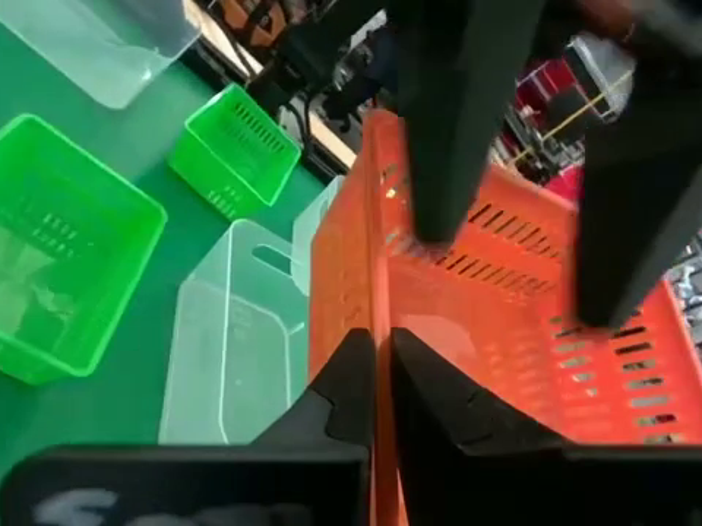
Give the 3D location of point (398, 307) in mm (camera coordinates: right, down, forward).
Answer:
(18, 17, 185)

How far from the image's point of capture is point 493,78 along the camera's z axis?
9.6 cm

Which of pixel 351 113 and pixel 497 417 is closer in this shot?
pixel 497 417

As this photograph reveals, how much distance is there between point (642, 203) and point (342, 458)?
0.379 feet

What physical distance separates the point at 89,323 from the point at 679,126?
29.8 centimetres

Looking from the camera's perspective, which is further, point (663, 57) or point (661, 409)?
point (661, 409)

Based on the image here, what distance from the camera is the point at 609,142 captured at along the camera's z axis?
135 mm

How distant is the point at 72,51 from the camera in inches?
15.62

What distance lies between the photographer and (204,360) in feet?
0.981

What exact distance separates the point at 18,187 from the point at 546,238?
32.6 cm

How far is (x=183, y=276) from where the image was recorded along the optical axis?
1.289ft

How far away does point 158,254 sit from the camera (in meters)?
0.386

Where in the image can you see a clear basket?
(237, 344)

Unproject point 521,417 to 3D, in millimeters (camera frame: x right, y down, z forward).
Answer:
(23, 21, 66)

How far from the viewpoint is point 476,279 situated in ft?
0.694

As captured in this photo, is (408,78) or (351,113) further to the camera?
(351,113)

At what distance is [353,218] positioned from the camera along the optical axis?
0.459ft
